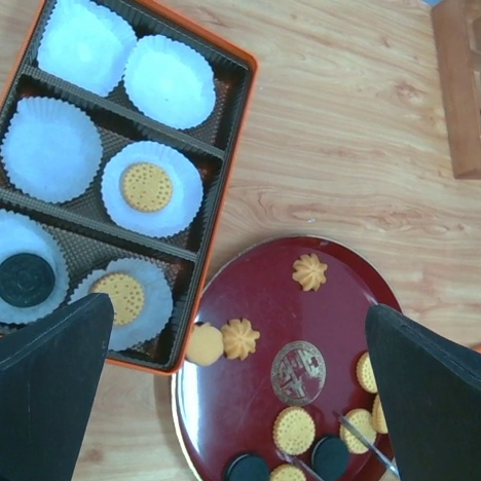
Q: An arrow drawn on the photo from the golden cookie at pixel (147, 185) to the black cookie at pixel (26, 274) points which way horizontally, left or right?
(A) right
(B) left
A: (B) left
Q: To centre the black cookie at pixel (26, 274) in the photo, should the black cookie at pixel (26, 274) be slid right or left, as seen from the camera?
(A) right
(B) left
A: (A) right
